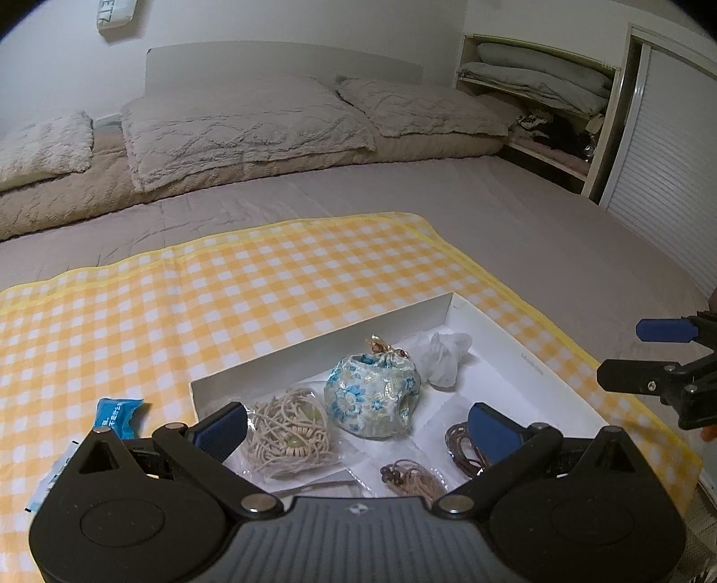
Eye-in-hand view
Between the shallow white box near column 533, row 359 and the yellow checked blanket near column 247, row 287, the one that lies farther from the camera is the yellow checked blanket.
Comparing how far the spot at pixel column 163, row 82 and the crumpled white cloth near column 442, row 359 are from the camera, the nearer is the crumpled white cloth near column 442, row 359.
The blue floral brocade pouch near column 372, row 395 appears at a camera distance of 28.3 centimeters.
Looking through the camera, the blue packet near column 118, row 411 is about 25.2 centimeters away.
The segment joining the blue floral brocade pouch near column 372, row 395 and the crumpled white cloth near column 442, row 359 has a length of 9.0 centimeters.
The camera sees the spot at pixel column 284, row 376 at a depth of 30.8 centimeters.
From where the picture was taken, the spot at pixel column 386, row 216 is about 64.9 centimeters away.
The depth of the spot at pixel column 264, row 442 exceeds that of the spot at pixel column 297, row 511 by 18.5 centimeters.
